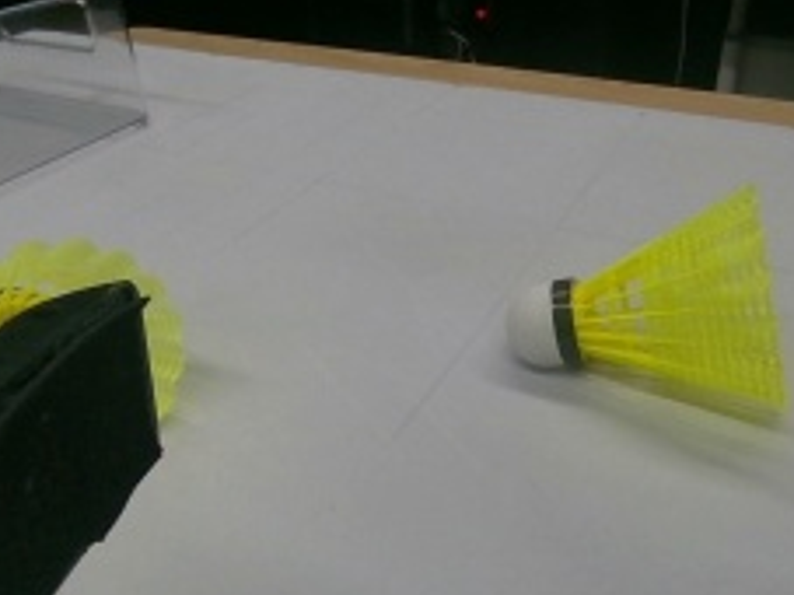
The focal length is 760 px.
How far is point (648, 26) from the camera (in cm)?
157.2
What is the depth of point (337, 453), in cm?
21.3
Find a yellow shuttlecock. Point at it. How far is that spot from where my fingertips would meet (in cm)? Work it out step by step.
Where the fingertips would meet: pixel (520, 331), depth ≈ 11.2 cm
Yellow shuttlecock: pixel (666, 320), depth ≈ 21.2 cm
Forward = object depth - fingertip depth = 21.2 - 11.2 = 10.0 cm
Right of the fingertips ≈ 4.9 cm
Down from the fingertips ≈ 0.3 cm
Distance = √(forward² + right² + down²) = √(10.0² + 4.9² + 0.3²) = 11.1 cm
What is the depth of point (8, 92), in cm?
35.6
